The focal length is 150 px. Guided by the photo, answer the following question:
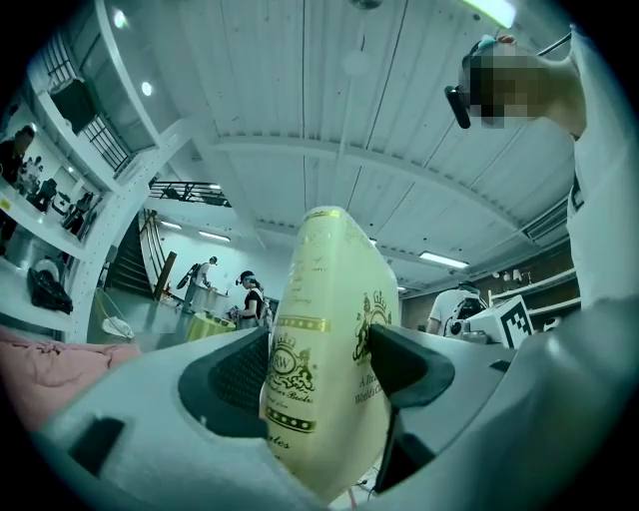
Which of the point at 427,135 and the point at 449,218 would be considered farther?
the point at 449,218

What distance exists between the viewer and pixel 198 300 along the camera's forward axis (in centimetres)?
329.4

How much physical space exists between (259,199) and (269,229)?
818 mm

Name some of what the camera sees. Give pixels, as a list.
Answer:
- book [324, 369]

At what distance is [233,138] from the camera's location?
1486 mm

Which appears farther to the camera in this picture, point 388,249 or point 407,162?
point 388,249

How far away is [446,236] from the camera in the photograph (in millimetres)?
2360

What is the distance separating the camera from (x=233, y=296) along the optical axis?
373.2 centimetres

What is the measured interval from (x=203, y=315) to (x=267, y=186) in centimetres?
218.1

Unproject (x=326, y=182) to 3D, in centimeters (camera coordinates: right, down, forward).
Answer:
(11.5, -101.3, 202.0)

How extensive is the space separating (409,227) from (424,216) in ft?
1.224

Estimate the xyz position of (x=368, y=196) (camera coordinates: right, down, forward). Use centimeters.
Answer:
(73.7, -84.5, 208.2)

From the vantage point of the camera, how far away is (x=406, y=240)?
2.831 meters

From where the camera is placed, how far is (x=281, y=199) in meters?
2.539

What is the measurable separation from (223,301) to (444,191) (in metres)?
4.963

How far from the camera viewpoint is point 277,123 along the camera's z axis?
1336 mm

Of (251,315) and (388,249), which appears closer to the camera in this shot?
(251,315)

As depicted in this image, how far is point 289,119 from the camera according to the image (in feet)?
4.213
